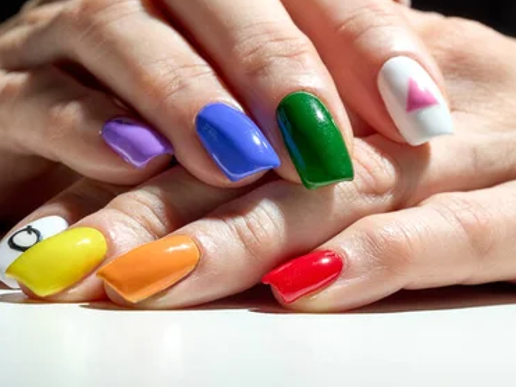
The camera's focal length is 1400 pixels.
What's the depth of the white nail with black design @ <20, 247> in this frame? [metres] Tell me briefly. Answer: The depth of the white nail with black design @ <20, 247> is 0.214 m.
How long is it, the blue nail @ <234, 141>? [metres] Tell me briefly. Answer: The longest side of the blue nail @ <234, 141> is approximately 0.013 m.
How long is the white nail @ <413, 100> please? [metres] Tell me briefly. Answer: The true length of the white nail @ <413, 100>, not its pixel size, is 0.014 m.
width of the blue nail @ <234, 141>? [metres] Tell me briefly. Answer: Side to side, the width of the blue nail @ <234, 141> is about 0.008 m.
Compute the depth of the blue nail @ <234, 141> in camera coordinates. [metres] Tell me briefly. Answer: The camera sees the blue nail @ <234, 141> at a depth of 0.209 m.
